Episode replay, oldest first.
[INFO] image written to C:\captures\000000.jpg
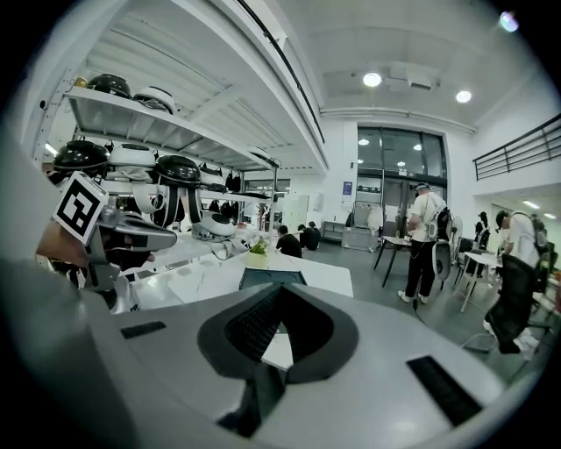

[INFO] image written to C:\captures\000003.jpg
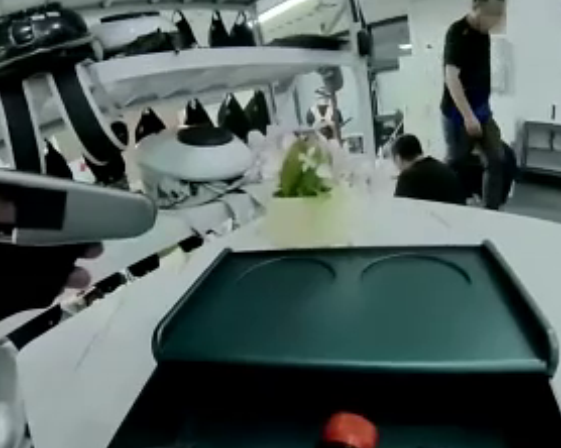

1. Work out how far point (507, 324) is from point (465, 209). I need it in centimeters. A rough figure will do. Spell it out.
Forty-three centimetres
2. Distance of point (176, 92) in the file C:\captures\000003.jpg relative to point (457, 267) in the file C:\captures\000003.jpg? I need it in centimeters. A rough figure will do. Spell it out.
One hundred twenty-six centimetres
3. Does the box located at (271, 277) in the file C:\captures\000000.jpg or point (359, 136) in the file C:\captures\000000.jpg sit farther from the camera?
Point (359, 136) in the file C:\captures\000000.jpg
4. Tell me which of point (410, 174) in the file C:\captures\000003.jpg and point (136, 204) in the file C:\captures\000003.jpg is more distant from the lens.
Point (410, 174) in the file C:\captures\000003.jpg
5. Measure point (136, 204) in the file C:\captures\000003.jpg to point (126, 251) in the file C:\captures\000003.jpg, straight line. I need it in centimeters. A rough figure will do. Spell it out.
Sixty-five centimetres
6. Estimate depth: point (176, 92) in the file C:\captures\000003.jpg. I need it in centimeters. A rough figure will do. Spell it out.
One hundred twenty-one centimetres
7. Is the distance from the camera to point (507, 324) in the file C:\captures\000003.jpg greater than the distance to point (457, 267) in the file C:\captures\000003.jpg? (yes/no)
No
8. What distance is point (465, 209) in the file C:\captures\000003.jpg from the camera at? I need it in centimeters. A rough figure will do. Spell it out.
Fifty-two centimetres
